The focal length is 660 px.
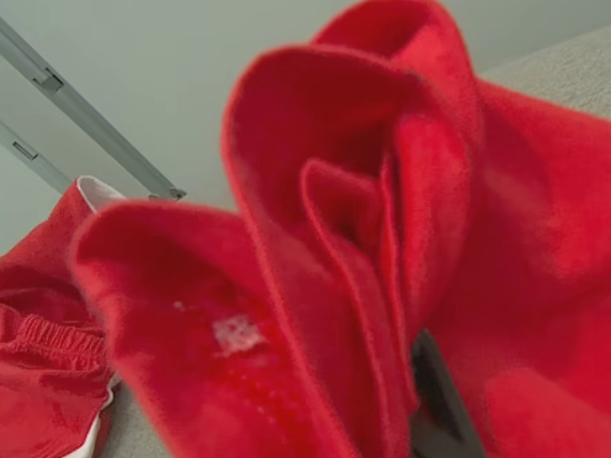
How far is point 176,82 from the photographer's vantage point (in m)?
0.90

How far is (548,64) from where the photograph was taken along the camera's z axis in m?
0.32

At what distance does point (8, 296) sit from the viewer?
0.42 metres

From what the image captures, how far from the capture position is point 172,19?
82.2 centimetres

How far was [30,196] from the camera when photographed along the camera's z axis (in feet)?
3.04

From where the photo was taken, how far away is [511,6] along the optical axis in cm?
63.2

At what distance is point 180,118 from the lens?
948 mm

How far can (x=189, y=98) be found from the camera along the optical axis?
907mm

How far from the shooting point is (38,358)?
380mm
